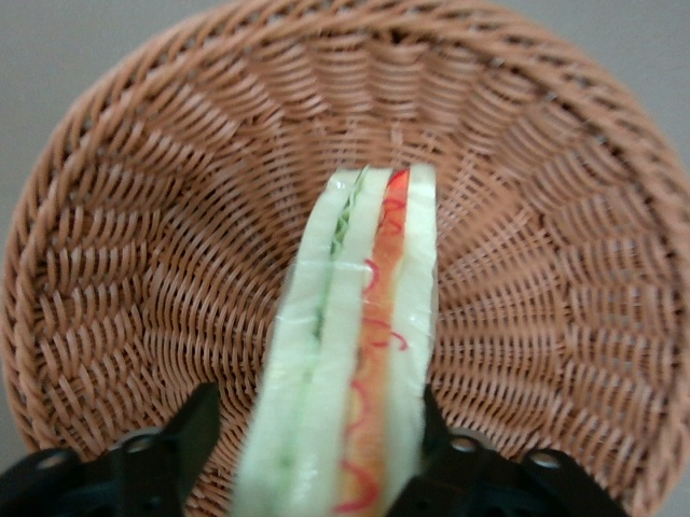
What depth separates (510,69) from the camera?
149 mm

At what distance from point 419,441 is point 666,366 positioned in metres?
0.118

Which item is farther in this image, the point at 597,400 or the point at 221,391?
the point at 221,391

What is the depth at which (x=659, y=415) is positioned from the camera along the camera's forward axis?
0.573ft

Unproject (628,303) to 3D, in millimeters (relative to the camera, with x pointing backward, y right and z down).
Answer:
(-180, 121, 17)

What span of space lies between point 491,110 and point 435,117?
0.081 ft

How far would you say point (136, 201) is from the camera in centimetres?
19.0

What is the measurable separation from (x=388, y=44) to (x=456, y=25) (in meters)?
0.025

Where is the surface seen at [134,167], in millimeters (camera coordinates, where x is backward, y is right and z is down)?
(-177, -91, -41)

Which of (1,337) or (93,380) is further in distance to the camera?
(93,380)

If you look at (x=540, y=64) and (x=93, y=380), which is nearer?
(x=540, y=64)

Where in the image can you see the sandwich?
[361,322]

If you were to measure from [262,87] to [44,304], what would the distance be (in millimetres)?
130

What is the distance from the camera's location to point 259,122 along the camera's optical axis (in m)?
0.189

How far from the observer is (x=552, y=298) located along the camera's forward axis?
0.204m

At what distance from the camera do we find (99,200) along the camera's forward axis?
0.576 ft

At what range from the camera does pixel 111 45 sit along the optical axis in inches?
7.90

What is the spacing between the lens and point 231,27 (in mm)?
146
